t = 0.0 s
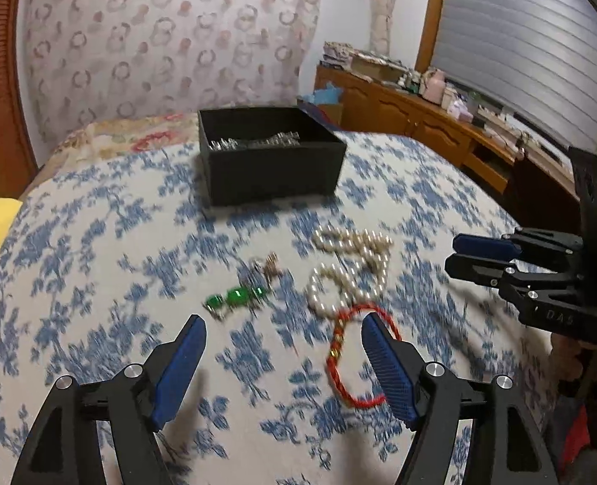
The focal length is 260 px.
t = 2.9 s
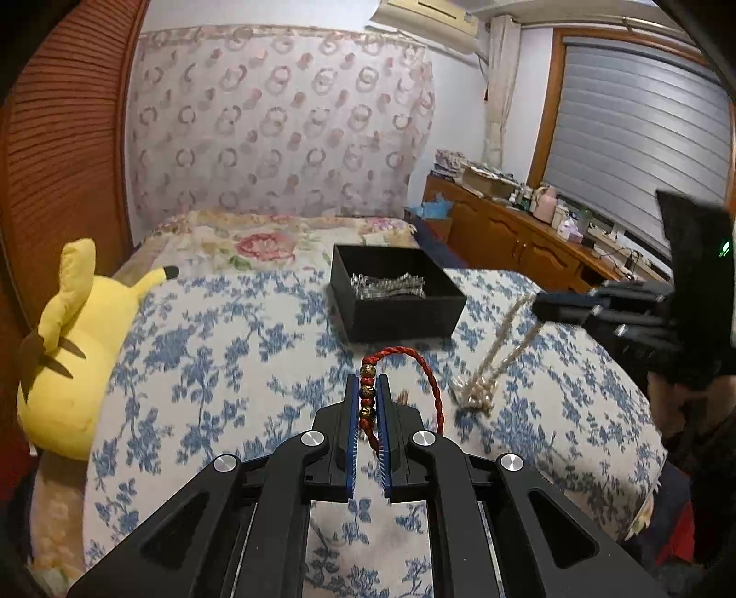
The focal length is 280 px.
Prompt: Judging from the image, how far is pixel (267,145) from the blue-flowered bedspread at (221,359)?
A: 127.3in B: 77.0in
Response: B: 77.0in

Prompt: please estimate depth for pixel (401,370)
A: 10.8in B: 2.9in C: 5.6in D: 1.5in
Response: A: 10.8in

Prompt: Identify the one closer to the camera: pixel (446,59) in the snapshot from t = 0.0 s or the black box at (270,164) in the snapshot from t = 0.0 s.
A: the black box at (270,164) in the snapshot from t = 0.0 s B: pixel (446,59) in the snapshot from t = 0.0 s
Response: A: the black box at (270,164) in the snapshot from t = 0.0 s

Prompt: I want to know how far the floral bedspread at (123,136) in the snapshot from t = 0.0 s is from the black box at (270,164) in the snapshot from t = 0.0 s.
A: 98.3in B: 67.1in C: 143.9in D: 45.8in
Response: D: 45.8in

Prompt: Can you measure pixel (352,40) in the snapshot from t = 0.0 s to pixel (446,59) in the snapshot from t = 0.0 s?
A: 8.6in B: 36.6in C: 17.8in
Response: B: 36.6in

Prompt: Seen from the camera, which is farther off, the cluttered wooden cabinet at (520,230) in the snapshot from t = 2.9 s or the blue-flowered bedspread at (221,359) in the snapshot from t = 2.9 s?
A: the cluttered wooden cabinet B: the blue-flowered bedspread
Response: A: the cluttered wooden cabinet

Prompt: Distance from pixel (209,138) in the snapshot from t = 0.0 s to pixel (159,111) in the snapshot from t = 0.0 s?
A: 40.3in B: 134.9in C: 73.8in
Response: C: 73.8in

